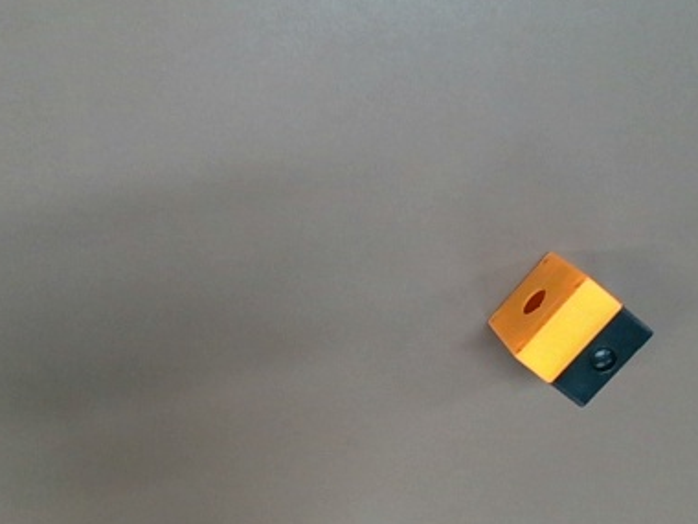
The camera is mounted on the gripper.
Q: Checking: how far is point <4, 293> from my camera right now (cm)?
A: About 51.3 cm from the camera.
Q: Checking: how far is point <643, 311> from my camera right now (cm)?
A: About 55.8 cm from the camera.
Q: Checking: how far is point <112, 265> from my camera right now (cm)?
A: About 51.4 cm from the camera.
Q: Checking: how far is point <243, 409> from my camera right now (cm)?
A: About 55.2 cm from the camera.
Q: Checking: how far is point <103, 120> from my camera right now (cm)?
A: About 48.8 cm from the camera.
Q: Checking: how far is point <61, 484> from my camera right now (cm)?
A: About 55.7 cm from the camera.
